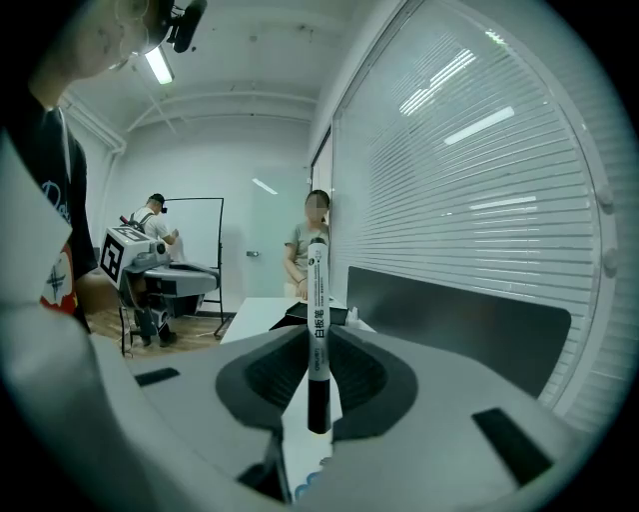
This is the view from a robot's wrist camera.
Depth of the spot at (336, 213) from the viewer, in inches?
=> around 42.3 inches
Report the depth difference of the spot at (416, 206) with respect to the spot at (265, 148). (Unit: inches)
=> around -61.9 inches
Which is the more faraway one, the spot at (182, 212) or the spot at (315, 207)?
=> the spot at (182, 212)
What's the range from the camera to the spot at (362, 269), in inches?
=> around 25.9 inches
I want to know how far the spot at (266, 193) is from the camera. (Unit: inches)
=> around 80.0 inches
